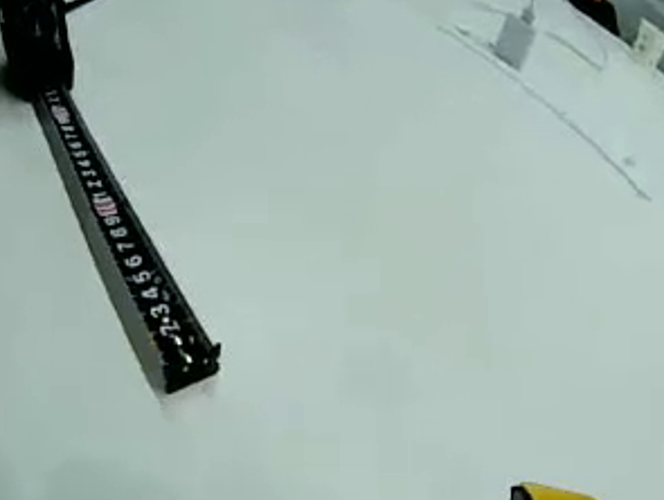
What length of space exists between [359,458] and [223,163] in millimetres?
173

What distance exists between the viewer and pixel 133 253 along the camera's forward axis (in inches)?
8.02

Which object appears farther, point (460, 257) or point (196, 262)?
point (460, 257)

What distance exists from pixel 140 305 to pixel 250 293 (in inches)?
2.02

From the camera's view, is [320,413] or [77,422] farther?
[320,413]

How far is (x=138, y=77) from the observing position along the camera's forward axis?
29.9 cm

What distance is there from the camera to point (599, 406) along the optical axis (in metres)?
0.224

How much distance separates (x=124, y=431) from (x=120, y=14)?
35.3 centimetres

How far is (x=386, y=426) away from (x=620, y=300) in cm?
19.4

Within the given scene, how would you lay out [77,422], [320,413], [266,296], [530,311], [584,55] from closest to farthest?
[77,422]
[320,413]
[266,296]
[530,311]
[584,55]

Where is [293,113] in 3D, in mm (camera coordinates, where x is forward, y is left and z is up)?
(304, 23, 89)

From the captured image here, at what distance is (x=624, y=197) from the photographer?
0.350m

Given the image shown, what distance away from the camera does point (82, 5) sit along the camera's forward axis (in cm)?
35.7

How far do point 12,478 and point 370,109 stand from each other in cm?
30.5

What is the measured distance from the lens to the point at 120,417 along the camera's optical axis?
0.166 m

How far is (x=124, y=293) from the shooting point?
19.2 centimetres

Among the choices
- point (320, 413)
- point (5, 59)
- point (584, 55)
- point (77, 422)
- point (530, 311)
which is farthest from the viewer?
point (584, 55)

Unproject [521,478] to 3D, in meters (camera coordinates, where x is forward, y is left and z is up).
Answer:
(0.191, -0.092, -0.103)

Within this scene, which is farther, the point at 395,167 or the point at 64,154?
the point at 395,167

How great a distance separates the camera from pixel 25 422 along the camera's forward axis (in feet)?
0.501

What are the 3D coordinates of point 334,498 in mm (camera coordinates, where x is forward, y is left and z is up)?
(169, -5, -97)

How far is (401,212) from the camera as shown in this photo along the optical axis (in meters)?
0.270

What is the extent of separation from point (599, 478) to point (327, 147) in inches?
9.72
